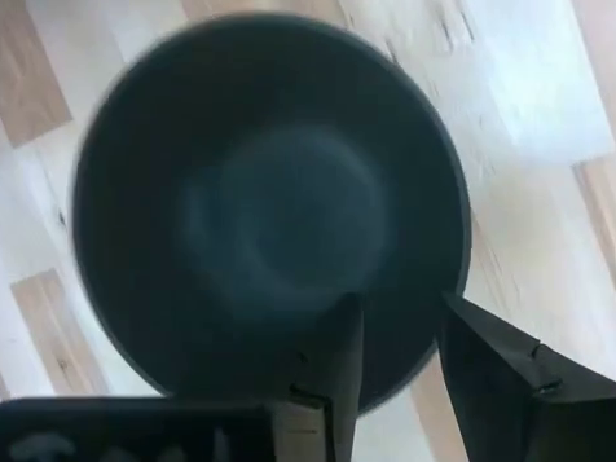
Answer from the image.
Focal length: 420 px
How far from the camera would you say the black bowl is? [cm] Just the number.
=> 20
